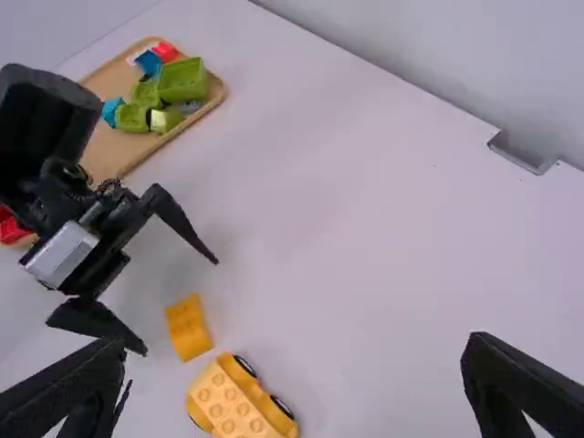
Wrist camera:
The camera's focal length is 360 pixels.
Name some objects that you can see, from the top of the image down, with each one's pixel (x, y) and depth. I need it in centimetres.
red toy block: [166, 52], 60.2 cm
blue toy block: [149, 62], 58.9 cm
green toy block: [187, 79], 53.1 cm
green toy block: [145, 93], 54.4 cm
green toy block: [130, 118], 52.2 cm
green toy block: [161, 121], 50.1 cm
wooden tray: [109, 152], 52.7 cm
orange toy block: [190, 335], 33.8 cm
yellow toy car: [227, 400], 28.3 cm

